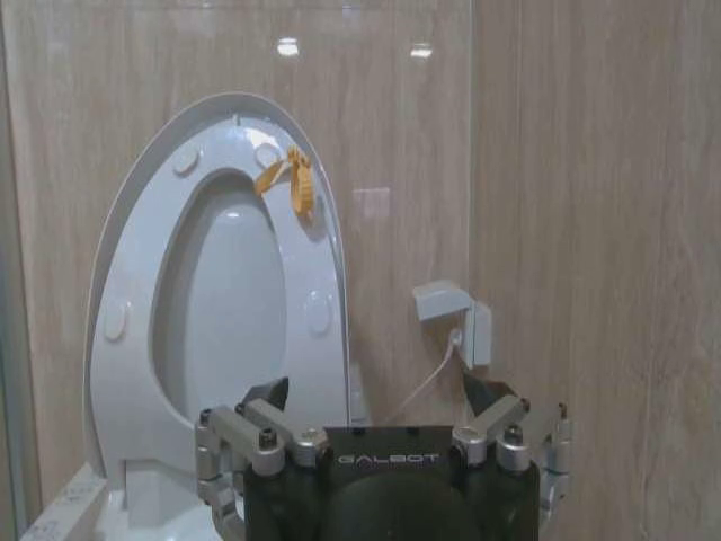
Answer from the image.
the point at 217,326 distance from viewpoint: 59.8cm
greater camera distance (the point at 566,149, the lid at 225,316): The lid at 225,316
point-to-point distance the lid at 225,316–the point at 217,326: 1.8cm
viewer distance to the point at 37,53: 83.0cm
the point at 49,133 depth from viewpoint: 84.3cm
